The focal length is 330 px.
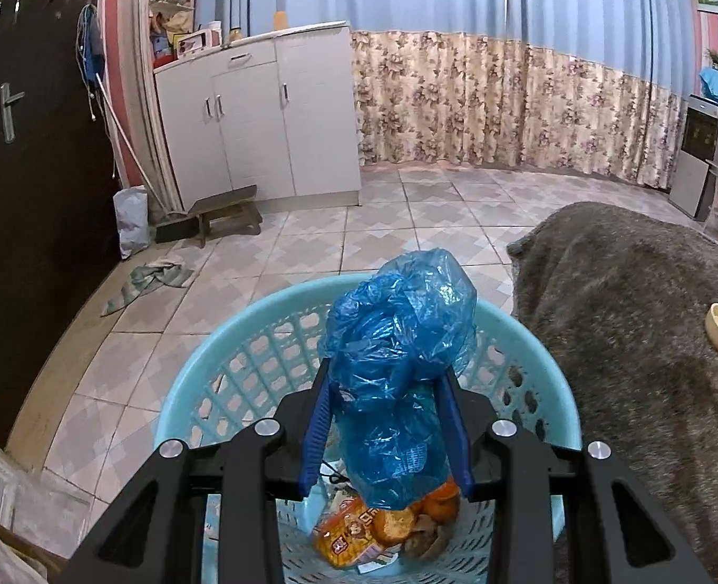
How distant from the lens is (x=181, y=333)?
971mm

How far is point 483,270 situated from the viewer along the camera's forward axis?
1118 mm

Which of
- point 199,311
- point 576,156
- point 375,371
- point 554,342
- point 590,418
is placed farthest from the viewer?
point 576,156

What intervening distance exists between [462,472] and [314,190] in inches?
63.57

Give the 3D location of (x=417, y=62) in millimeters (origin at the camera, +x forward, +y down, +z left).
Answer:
(1624, -1411, -333)

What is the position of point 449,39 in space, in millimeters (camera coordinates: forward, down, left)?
(1502, -1548, -526)

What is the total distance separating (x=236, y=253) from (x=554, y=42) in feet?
7.654

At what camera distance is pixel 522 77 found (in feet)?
5.210

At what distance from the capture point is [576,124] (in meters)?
1.744

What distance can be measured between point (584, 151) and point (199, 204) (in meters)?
2.607

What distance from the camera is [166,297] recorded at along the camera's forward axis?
1129 mm

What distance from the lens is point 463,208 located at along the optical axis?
1.534 m

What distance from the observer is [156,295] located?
45.15 inches

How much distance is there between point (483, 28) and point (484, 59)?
223mm

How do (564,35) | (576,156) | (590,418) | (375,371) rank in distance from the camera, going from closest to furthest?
(375,371), (590,418), (564,35), (576,156)

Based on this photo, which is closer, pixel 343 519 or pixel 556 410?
pixel 556 410

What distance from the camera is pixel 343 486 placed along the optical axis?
308mm

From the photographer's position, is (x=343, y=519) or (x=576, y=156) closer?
(x=343, y=519)

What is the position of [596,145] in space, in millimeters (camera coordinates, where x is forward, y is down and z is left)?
(1809, -1119, -1786)

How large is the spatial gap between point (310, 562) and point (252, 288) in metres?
0.997

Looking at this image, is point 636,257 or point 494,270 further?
point 494,270

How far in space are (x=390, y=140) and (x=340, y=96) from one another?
2.463ft

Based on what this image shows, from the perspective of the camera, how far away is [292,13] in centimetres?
133.3
